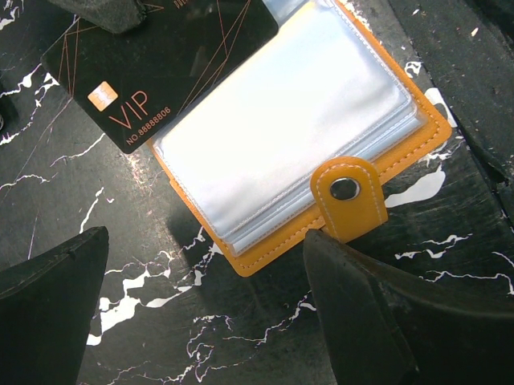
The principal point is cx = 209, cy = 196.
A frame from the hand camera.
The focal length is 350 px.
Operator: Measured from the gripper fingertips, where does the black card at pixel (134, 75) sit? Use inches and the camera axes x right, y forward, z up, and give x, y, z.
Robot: (-1.1, -0.3, 2.6)
